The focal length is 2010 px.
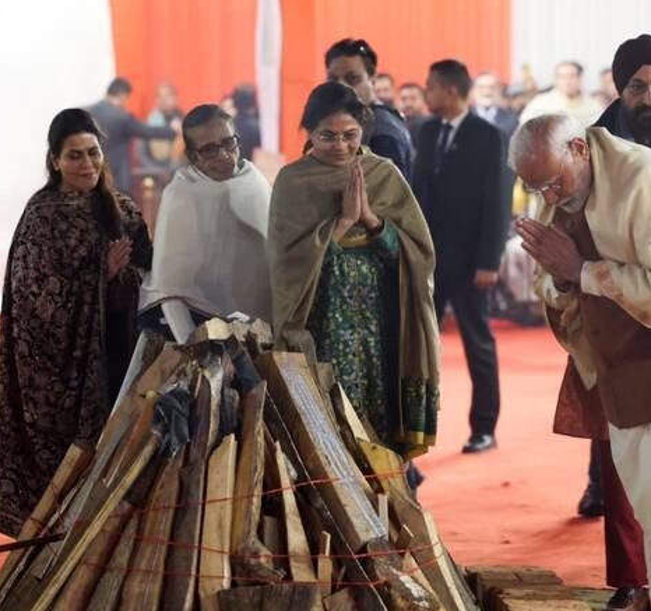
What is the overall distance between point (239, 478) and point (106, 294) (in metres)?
1.37

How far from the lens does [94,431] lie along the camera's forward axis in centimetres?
639

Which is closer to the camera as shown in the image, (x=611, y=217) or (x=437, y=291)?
(x=611, y=217)

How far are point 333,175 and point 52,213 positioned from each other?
0.92m

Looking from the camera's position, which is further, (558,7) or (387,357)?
(558,7)

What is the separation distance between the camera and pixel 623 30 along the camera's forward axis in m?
16.7

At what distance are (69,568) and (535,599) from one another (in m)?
1.24

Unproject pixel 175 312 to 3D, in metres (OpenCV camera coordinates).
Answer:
(-0.49, 0.02, 6.60)

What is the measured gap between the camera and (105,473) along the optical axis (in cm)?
550

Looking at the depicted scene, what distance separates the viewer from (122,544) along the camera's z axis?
17.2 feet

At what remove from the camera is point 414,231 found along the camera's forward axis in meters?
6.64

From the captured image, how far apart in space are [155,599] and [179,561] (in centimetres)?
12

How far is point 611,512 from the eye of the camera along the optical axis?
20.3 ft

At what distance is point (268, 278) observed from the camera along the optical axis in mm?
6804

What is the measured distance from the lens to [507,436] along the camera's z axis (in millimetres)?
10177

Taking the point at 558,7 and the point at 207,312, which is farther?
the point at 558,7

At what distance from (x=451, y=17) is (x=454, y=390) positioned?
18.7ft

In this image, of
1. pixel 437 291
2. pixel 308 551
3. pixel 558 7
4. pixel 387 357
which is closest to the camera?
pixel 308 551

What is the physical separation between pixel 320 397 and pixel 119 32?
38.5ft

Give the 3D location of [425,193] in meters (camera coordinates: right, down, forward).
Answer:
(0.48, -0.54, 9.65)

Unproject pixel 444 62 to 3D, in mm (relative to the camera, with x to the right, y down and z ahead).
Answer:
(586, -1192, 9857)

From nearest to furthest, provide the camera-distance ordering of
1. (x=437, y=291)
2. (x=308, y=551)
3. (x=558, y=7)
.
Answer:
(x=308, y=551)
(x=437, y=291)
(x=558, y=7)

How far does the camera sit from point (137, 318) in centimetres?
663
